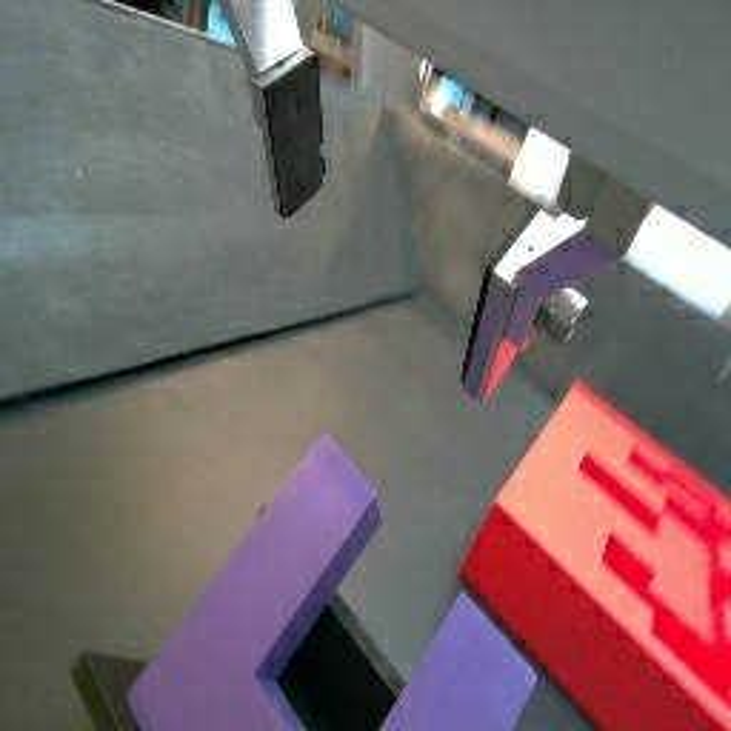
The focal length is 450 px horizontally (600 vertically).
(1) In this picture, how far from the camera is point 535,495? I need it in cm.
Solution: Roughly 28.7 centimeters
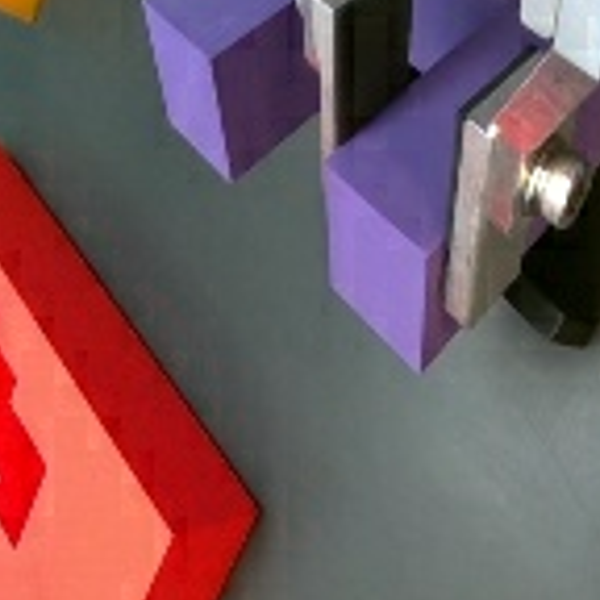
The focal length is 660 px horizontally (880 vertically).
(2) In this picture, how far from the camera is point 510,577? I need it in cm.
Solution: Roughly 21.6 centimeters
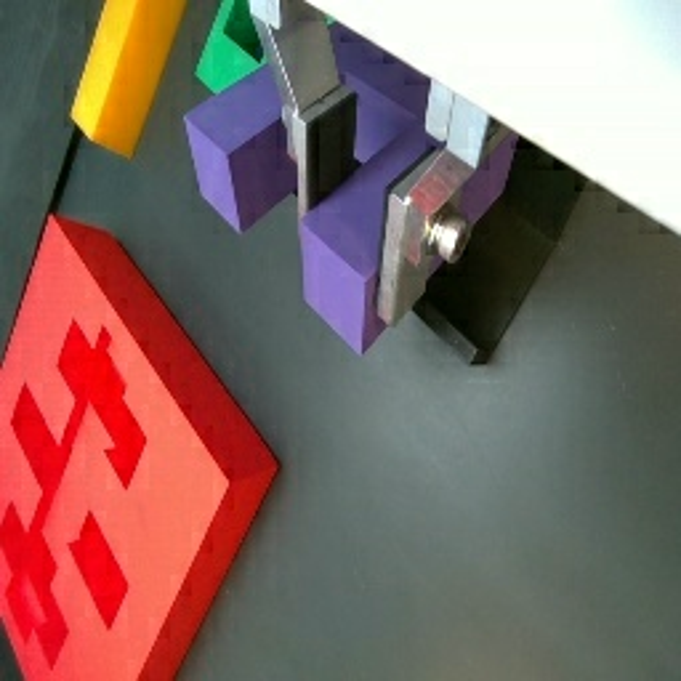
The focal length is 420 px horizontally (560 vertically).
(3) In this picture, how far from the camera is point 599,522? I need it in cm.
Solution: Roughly 19.7 centimeters
